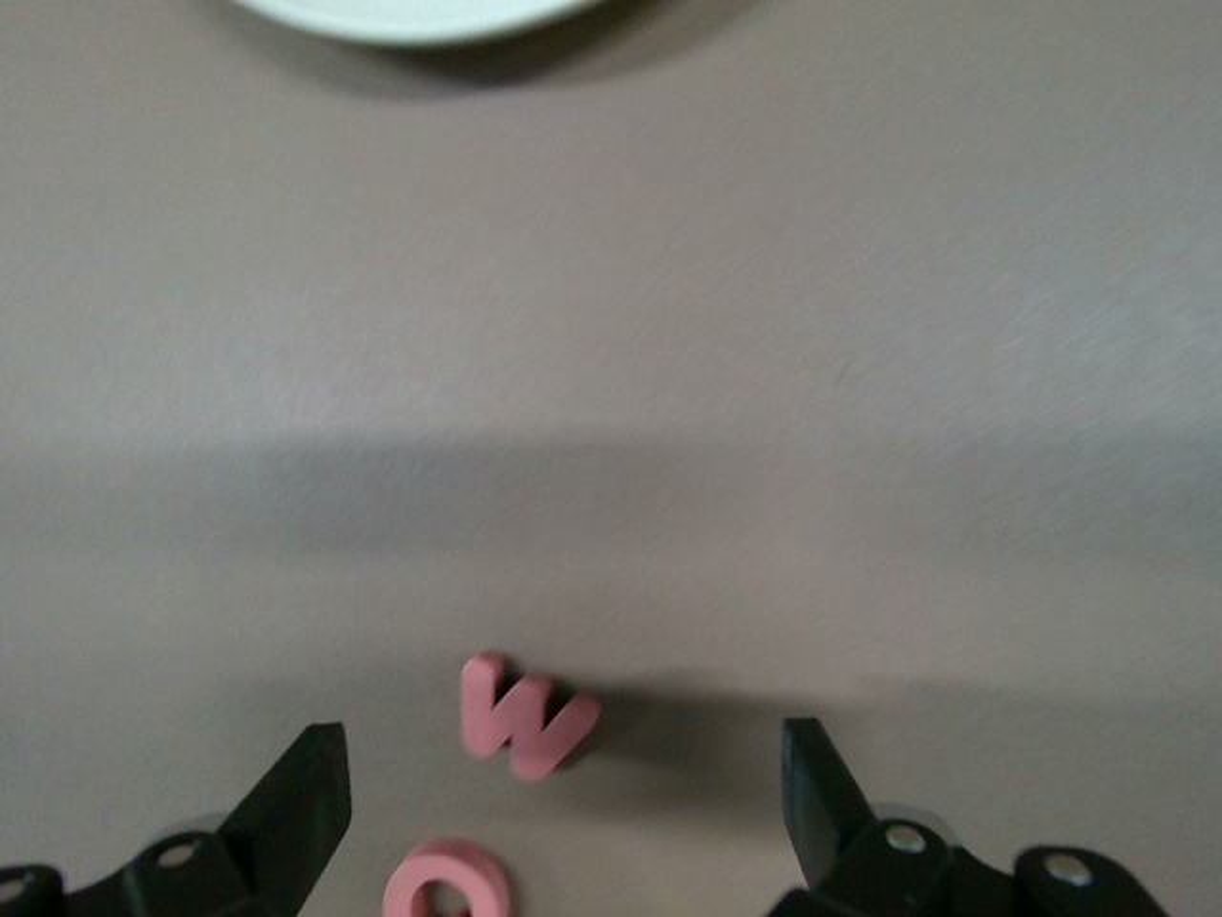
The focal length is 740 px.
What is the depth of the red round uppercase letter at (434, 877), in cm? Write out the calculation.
Actual size ≈ 3.1 cm
Endpoints: (390, 877), (508, 877)
Apparent size = 508 - 390 = 118 px
Distance = focal length × actual size / apparent size = 740 × 3.1 / 118 = 19.4 cm
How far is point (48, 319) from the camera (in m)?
0.22
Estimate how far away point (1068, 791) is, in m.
0.17
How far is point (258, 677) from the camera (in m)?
0.21
